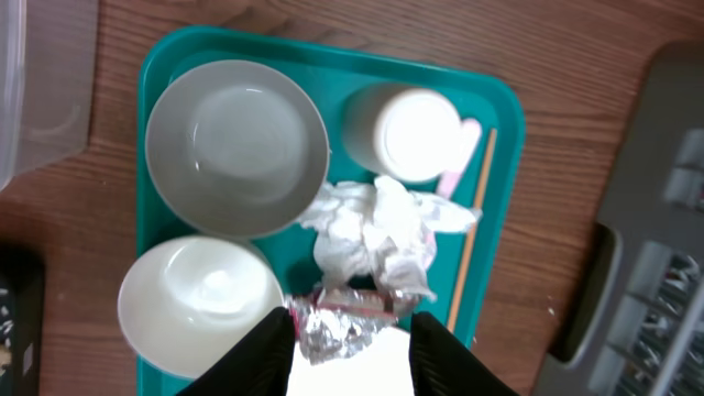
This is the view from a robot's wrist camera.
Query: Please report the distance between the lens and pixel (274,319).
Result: That's 84 millimeters.
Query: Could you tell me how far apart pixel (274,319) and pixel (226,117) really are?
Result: roughly 221 millimeters
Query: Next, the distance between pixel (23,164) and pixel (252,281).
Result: ~173 millimeters
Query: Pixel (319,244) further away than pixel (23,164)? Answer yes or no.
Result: Yes.
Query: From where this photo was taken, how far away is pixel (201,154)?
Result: Approximately 277 millimeters.
